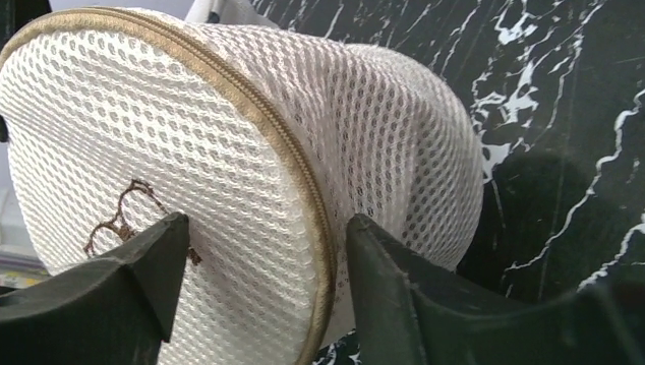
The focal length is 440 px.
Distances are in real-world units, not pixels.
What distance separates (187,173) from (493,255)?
193mm

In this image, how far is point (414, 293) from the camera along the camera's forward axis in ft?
0.26

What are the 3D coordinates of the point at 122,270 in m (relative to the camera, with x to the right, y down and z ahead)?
(-0.041, 0.018, 0.088)

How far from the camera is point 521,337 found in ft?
0.15

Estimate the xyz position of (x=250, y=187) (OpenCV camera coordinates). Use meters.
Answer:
(-0.020, 0.001, 0.122)

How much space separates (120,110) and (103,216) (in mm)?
51

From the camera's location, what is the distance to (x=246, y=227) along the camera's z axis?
0.420 ft

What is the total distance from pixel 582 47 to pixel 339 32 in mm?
255

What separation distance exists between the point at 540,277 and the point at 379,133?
0.14 meters

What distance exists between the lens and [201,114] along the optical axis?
0.12 metres

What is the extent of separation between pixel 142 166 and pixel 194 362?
0.249ft

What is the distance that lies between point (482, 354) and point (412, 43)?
343 mm

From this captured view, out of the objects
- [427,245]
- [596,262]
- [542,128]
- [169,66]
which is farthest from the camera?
[542,128]

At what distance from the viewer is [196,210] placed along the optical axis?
0.13m

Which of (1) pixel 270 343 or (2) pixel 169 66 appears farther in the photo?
(1) pixel 270 343

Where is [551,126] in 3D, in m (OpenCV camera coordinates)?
(0.127, -0.031, 0.253)

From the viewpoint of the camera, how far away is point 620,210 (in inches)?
8.51

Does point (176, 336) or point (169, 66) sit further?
point (176, 336)

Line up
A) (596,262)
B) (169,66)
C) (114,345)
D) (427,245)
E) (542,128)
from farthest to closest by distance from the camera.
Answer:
(542,128) > (596,262) > (427,245) > (169,66) > (114,345)

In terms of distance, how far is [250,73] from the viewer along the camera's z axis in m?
0.12

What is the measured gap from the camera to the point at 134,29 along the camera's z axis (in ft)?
0.37

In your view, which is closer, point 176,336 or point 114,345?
point 114,345

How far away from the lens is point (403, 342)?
0.244 ft
